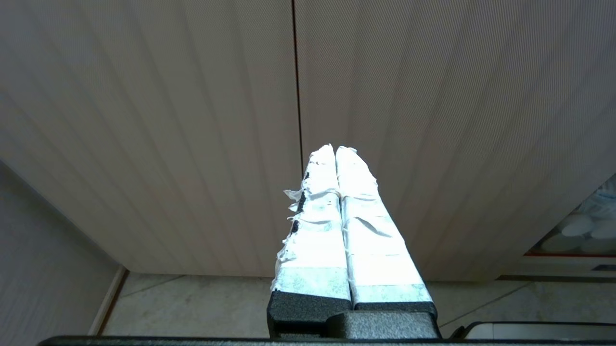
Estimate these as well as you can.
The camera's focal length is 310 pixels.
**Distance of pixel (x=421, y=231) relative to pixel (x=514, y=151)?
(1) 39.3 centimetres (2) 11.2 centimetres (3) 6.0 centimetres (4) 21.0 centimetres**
4

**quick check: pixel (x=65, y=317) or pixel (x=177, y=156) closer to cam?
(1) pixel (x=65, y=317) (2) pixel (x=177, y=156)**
2

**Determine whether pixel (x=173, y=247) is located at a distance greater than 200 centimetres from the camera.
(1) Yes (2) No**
2

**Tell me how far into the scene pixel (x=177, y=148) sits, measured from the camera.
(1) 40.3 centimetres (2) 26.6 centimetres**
1

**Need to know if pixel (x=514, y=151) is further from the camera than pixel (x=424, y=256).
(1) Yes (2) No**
2

